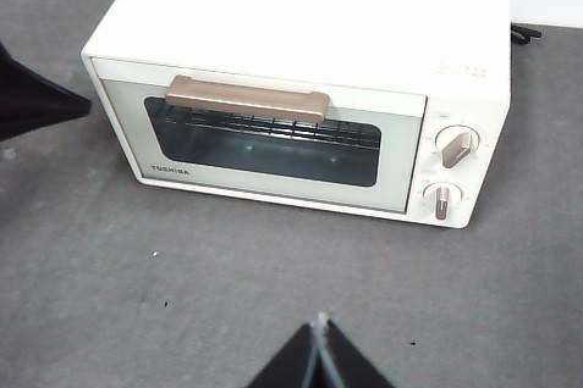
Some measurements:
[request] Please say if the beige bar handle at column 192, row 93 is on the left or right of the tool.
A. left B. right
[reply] A
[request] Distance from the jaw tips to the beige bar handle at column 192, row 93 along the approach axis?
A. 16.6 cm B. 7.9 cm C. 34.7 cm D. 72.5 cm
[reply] C
